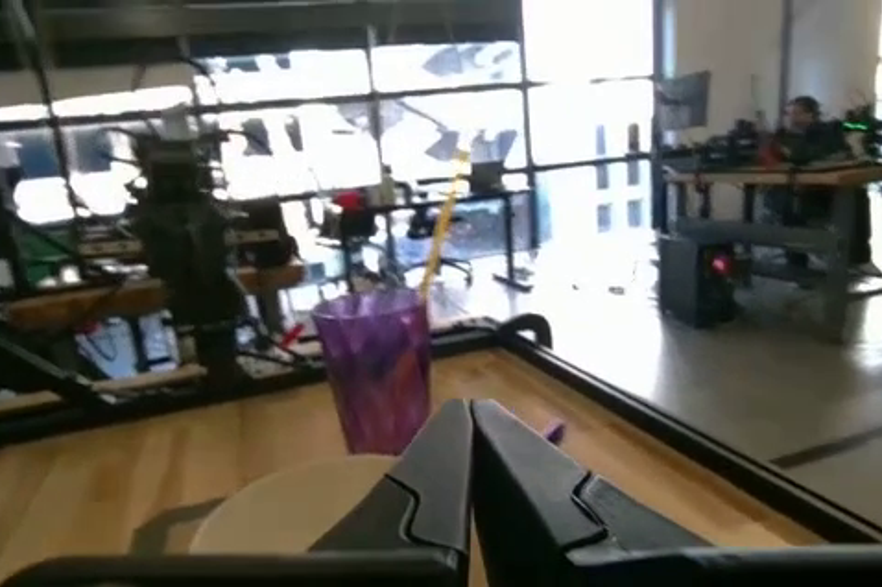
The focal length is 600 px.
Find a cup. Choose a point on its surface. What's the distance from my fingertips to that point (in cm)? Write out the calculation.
Where the fingertips would meet: pixel (480, 428), depth ≈ 10.9 cm
Cup: pixel (371, 323), depth ≈ 42.6 cm
Ahead = object depth − fingertip depth = 42.6 − 10.9 = 31.7 cm
Right of the fingertips ≈ -4.6 cm
Down from the fingertips ≈ -2.0 cm
Straight-line distance = √(ahead² + right² + down²) = √(31.7² + (-4.6)² + (-2.0)²) = 32.1 cm
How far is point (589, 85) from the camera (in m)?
4.741
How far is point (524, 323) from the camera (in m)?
0.807
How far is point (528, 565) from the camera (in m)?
0.070
